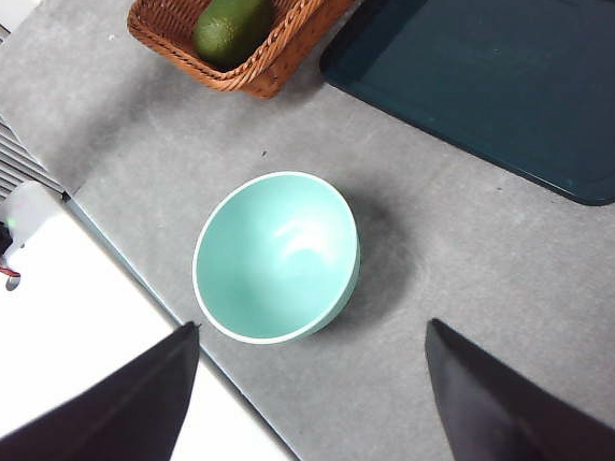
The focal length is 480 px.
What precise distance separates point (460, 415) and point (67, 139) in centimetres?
55.3

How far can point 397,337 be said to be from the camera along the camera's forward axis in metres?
0.326

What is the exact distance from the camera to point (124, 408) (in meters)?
0.084

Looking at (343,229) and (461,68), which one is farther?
(461,68)

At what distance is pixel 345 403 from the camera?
32.4 centimetres

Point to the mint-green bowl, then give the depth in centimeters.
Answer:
(274, 256), 37.8 centimeters

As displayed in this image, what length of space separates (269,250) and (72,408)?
0.296m

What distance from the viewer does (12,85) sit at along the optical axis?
631 mm

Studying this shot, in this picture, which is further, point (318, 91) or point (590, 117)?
point (318, 91)

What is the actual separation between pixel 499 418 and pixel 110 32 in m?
0.637

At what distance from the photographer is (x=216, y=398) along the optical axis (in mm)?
359

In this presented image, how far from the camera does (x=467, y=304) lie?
317 millimetres

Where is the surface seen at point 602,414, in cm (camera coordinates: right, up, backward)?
(16.3, -10.1, -26.9)

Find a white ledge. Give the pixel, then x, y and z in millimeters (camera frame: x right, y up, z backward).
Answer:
(89, 362), at (-182, -111, -412)

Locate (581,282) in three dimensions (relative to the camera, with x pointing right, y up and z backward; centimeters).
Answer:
(16.7, -3.1, -29.6)

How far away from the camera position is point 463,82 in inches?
14.76

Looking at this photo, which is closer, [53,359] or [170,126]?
[53,359]

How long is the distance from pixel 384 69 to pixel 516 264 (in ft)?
0.651

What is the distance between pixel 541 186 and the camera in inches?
12.85
